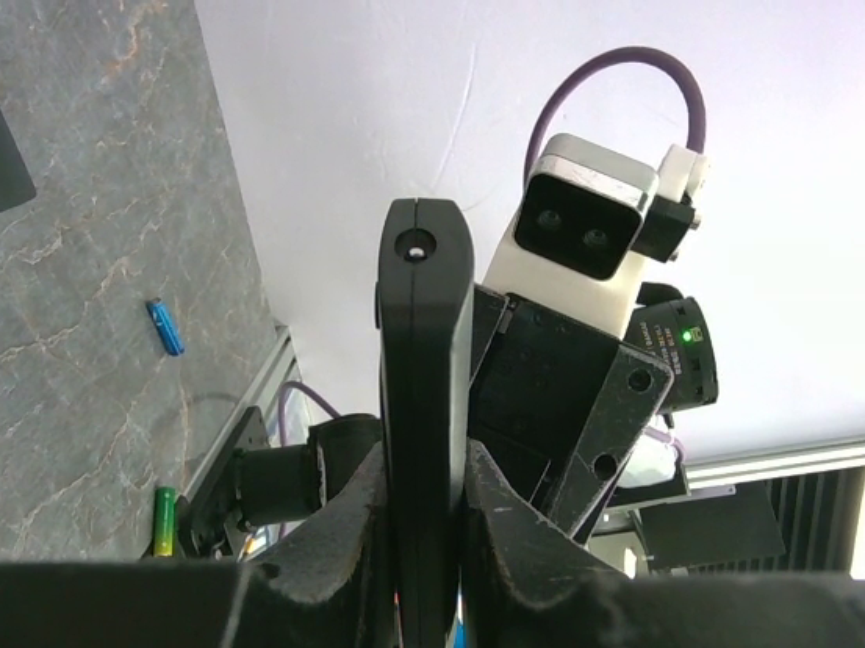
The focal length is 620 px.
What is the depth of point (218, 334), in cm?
53.7
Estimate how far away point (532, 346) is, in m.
0.224
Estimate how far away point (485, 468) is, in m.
0.129
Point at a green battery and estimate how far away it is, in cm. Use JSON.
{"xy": [166, 496], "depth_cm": 38.5}
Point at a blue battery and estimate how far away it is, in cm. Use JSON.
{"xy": [166, 327], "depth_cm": 41.9}
